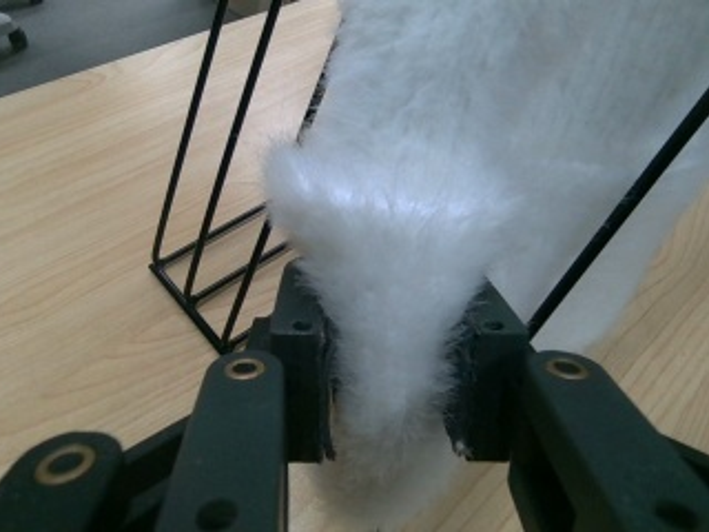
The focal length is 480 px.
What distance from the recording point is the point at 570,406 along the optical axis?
0.06m

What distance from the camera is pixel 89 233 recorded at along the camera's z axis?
0.25 meters

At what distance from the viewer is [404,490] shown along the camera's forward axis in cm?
9.9

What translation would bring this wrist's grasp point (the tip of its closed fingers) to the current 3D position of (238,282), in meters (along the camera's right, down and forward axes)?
(-0.062, 0.001, 0.124)

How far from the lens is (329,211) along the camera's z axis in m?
0.09

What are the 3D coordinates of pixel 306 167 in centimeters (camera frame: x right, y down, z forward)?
(-0.9, -1.7, 8.5)

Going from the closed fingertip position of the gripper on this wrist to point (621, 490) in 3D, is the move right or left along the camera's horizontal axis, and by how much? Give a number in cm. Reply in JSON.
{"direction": "right", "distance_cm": 2.3}

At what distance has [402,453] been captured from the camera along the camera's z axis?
93mm

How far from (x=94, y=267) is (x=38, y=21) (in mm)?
1832

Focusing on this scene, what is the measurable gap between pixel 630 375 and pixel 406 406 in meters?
0.18

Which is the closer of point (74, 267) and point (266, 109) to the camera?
point (74, 267)

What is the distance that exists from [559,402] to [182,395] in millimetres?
170

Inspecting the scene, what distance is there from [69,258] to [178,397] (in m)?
0.10

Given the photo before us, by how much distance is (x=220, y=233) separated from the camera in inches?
10.09

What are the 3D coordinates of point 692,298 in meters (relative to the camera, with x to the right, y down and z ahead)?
(0.173, 0.017, 0.254)

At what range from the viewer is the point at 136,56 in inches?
14.51

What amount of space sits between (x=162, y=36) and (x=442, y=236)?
178.4 centimetres

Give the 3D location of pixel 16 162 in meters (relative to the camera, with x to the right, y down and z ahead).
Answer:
(-0.205, -0.063, 0.279)

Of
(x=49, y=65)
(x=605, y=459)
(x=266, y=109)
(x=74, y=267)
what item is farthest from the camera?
(x=49, y=65)

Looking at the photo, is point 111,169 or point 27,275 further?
point 111,169

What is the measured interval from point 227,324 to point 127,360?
4.8 centimetres

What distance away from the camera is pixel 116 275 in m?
0.23

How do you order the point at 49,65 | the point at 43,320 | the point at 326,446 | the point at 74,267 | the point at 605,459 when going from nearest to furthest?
the point at 605,459 → the point at 326,446 → the point at 43,320 → the point at 74,267 → the point at 49,65

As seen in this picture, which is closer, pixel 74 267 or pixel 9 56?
pixel 74 267

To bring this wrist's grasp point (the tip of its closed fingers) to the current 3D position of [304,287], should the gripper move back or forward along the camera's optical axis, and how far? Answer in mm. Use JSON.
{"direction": "back", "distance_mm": 21}

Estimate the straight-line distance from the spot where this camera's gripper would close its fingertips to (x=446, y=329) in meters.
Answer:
0.03

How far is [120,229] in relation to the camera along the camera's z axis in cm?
25.3
